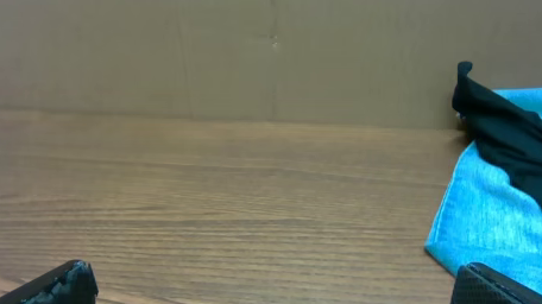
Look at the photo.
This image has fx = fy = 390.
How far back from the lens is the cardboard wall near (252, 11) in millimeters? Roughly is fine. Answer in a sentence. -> The cardboard wall near (252, 11) appears at a camera distance of 561 millimeters.
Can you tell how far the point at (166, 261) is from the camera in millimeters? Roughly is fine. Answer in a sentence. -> Measured from the camera, the point at (166, 261) is 359 millimeters away.
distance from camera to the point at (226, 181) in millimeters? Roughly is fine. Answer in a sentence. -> The depth of the point at (226, 181) is 481 millimeters.
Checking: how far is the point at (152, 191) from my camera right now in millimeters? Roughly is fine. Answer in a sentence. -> The depth of the point at (152, 191) is 463 millimeters.
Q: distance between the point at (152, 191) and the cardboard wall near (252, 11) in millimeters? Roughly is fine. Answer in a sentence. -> The straight-line distance between the point at (152, 191) and the cardboard wall near (252, 11) is 296 millimeters.
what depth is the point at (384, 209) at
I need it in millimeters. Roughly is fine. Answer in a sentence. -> The camera is separated from the point at (384, 209) by 421 millimeters.
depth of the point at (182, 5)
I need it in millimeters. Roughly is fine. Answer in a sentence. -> The depth of the point at (182, 5) is 575 millimeters.
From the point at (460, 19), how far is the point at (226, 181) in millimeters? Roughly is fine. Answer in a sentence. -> Measured point to point, the point at (460, 19) and the point at (226, 181) are 384 millimeters apart.
